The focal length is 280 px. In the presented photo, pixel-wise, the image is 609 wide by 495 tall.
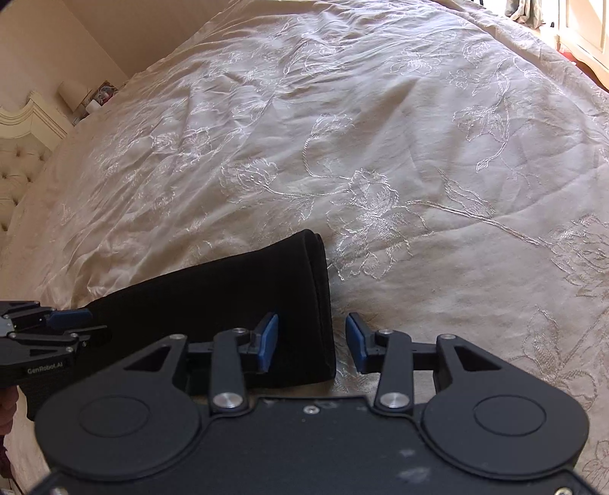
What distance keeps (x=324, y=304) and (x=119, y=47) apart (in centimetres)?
277.6

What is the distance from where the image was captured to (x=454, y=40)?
0.819 feet

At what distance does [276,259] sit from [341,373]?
7.0 cm

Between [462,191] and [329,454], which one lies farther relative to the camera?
[462,191]

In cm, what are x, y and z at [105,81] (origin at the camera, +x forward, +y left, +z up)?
(146.3, 161.5, 132.1)

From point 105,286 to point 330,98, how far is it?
345 millimetres

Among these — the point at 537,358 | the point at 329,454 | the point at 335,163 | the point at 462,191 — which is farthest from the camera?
the point at 335,163

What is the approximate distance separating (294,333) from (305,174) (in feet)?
0.44

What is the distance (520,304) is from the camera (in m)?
0.12

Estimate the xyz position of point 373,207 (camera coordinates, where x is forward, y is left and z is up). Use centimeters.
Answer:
(18.7, -4.1, 2.9)

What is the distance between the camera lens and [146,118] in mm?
529

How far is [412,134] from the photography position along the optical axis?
0.663 feet

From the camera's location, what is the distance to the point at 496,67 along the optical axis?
20.4cm

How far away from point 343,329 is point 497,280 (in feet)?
0.30

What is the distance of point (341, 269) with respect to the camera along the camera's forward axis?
175 millimetres

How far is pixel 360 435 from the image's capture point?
1.83 inches

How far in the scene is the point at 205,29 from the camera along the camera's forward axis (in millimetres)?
817

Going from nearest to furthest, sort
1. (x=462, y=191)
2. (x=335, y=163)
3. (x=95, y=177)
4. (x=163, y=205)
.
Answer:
1. (x=462, y=191)
2. (x=335, y=163)
3. (x=163, y=205)
4. (x=95, y=177)

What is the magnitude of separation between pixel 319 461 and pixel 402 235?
14.7 cm

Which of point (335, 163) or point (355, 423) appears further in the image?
point (335, 163)

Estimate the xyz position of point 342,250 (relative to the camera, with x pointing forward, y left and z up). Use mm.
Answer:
(181, -19, 0)

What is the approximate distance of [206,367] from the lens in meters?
0.08

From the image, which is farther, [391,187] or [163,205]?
[163,205]
